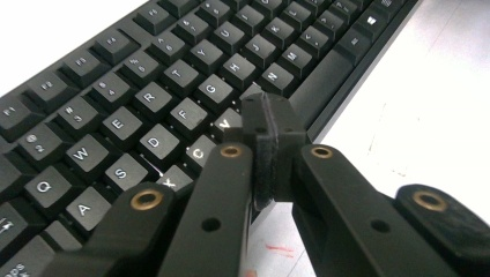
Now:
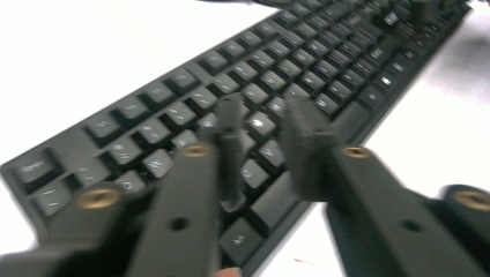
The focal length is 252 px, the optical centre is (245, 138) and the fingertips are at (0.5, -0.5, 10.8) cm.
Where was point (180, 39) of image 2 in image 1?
out of view
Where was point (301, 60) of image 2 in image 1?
[263, 4]
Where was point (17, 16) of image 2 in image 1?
out of view
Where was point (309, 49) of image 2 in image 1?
out of view
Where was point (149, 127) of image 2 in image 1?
[72, 108]
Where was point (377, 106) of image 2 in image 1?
[361, 54]
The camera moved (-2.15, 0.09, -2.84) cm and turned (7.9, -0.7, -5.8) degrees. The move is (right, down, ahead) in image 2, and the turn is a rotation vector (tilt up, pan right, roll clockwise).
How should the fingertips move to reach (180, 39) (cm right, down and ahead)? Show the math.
In image 1: out of view, so can't triangulate
Depth ~ 21.9 cm
Right of the camera = (x - centre x) * depth / focal length = (180 - 245) * 21.9 / 252 = -5.6 cm
Down from the camera = (y - centre y) * depth / focal length = (39 - 138) * 21.9 / 252 = -8.6 cm
From the fingertips = (right, down, depth) - fingertips = (-5.6, -8.6, 21.9) - (0.5, -0.5, 10.8) = (-6.1, -8.1, 11.1) cm
Would closing now pinch that exact spot? no
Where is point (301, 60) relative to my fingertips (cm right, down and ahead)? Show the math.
In image 1: (263, 4)
Lens distortion: small
Corrected for the turn = (263, 4) rotated by (-7.9, 0.7, 5.8) degrees = (276, 48)
Parallax in x = 276 - 301 = -25 px
Pixels from centre = 276 - 245 = 31 px
Depth = (focal length * move right - pixels from centre * move ahead) / parallax = (252 * (-2.15) - 31 * (-2.84)) / (-25) = (-541.8 - (-88.04)) / (-25) = -453.76 / (-25) = 18.2 cm
Right of the camera = (x - centre x) * depth / focal length = (301 - 245) * 18.2 / 252 = 4.0 cm
Down from the camera = (y - centre y) * depth / focal length = (60 - 138) * 18.2 / 252 = -5.6 cm
From the fingertips = (right, down, depth) - fingertips = (4.0, -5.6, 18.2) - (0.5, -0.5, 10.8) = (3.5, -5.1, 7.4) cm
Would closing now pinch that exact spot? no
